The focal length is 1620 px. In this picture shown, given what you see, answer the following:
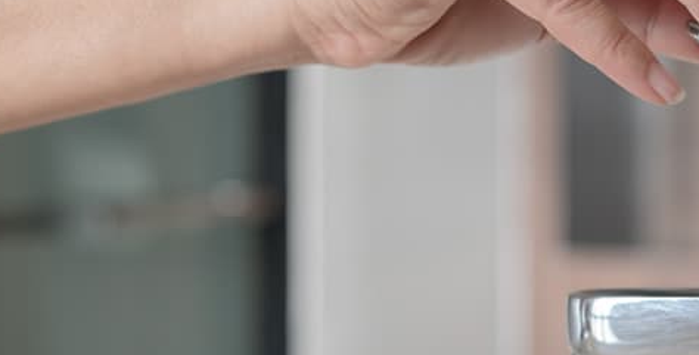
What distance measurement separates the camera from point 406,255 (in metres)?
2.49

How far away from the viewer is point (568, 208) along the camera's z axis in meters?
2.34

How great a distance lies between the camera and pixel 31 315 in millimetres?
2014

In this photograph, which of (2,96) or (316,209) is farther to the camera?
(316,209)

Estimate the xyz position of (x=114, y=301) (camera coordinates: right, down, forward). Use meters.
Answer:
(-0.31, 0.17, 2.16)

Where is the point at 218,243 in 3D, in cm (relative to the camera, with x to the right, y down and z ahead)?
(-19, 10, 239)

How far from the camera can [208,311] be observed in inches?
93.3

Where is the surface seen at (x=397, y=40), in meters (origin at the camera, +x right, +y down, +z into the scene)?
(0.01, -0.04, 0.46)

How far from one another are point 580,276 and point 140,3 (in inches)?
76.9

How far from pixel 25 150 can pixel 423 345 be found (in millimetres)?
784

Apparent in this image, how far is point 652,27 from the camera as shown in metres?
0.50

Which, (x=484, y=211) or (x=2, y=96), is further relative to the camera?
(x=484, y=211)

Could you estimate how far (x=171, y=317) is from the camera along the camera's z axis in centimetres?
229

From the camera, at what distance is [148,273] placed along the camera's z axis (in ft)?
7.33

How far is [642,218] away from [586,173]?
0.11 m

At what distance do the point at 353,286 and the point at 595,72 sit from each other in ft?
1.61

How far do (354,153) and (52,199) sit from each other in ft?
1.79

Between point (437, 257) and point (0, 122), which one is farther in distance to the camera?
point (437, 257)

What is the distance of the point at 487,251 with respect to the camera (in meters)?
2.45

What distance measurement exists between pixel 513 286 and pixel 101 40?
6.59ft

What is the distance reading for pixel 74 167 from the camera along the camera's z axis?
6.85ft
